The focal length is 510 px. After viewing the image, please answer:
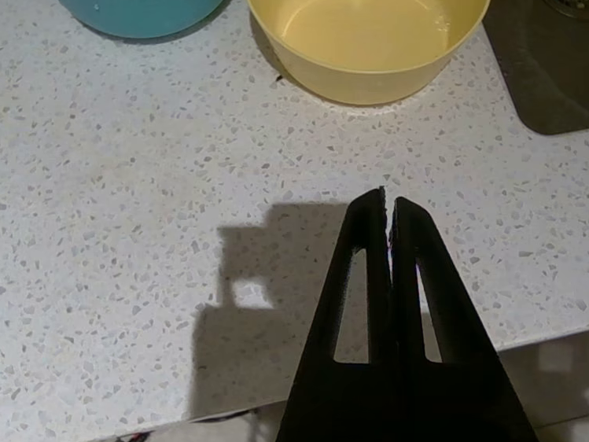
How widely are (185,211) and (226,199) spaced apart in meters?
0.021

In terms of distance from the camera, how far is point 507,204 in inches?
10.03

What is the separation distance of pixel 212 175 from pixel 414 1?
0.156m

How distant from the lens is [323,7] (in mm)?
295

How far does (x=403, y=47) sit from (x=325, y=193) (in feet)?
0.321

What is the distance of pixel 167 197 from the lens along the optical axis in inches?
10.50

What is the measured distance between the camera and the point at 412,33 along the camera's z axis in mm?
289

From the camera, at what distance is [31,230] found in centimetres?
26.5

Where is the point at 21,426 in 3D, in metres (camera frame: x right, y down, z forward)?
(-0.122, 0.093, 0.236)

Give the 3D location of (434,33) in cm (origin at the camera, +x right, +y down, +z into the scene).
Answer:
(8.0, -10.7, 28.8)

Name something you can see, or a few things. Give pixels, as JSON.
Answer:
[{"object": "yellow bowl", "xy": [367, 17]}]

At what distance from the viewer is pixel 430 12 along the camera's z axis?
0.292 m

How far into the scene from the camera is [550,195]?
255 mm

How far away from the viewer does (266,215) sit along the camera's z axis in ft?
0.858

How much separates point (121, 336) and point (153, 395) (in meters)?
0.032
